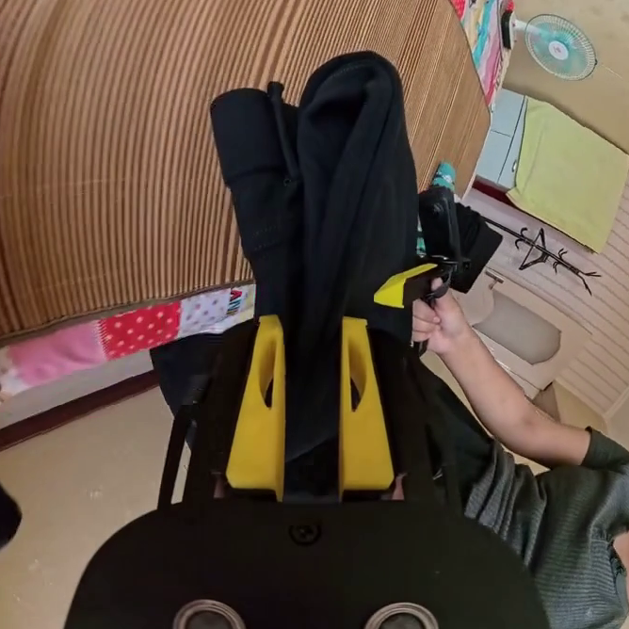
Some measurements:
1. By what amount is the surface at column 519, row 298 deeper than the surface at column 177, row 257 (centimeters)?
153.8
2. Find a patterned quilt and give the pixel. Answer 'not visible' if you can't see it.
column 145, row 329
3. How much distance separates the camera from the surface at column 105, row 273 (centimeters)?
22.0
